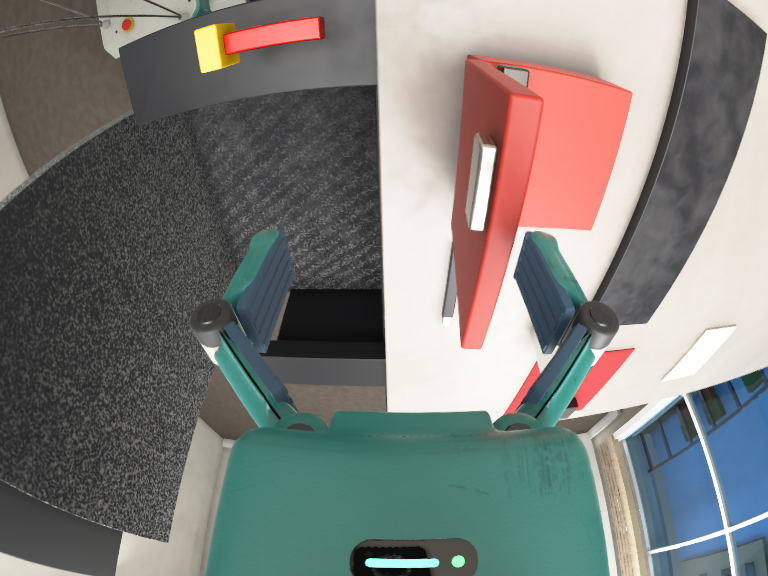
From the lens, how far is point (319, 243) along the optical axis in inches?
25.67

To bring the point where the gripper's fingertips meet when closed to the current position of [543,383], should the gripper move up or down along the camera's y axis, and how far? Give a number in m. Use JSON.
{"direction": "down", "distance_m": 0.039}

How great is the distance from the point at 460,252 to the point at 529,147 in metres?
0.12

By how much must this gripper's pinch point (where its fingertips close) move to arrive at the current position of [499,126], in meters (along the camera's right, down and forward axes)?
(0.037, -0.049, -0.019)

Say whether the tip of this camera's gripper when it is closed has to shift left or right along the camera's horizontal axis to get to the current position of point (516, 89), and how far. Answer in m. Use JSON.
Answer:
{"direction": "right", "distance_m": 0.042}

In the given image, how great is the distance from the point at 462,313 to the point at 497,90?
132mm

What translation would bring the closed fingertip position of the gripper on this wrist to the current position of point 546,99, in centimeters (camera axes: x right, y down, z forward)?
(11.9, -13.3, 7.7)

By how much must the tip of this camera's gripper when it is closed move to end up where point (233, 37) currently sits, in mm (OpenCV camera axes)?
(-117, -166, 41)

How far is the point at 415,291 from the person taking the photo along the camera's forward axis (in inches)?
17.56

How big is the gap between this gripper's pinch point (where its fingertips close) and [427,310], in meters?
0.34

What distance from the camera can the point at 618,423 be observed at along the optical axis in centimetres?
251.3

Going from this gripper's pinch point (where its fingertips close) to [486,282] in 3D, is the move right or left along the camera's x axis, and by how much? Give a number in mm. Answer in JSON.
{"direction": "right", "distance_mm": 42}

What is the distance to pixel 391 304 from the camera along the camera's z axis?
465 millimetres

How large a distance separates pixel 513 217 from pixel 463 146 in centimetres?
11.1

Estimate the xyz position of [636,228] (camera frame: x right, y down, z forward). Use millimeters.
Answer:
(323, -76, 337)

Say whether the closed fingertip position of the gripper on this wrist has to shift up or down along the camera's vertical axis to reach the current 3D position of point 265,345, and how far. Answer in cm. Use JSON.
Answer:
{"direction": "down", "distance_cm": 3.5}

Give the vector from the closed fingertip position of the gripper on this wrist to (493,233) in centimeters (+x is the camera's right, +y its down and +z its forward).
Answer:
(4.0, -0.9, 0.6)

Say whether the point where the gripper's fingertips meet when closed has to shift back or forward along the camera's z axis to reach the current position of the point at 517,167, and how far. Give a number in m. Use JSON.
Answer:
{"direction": "back", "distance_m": 0.017}

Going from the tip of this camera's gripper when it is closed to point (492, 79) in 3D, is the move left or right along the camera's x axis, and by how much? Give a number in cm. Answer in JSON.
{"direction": "right", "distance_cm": 4.0}

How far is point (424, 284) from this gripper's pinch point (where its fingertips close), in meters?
0.30
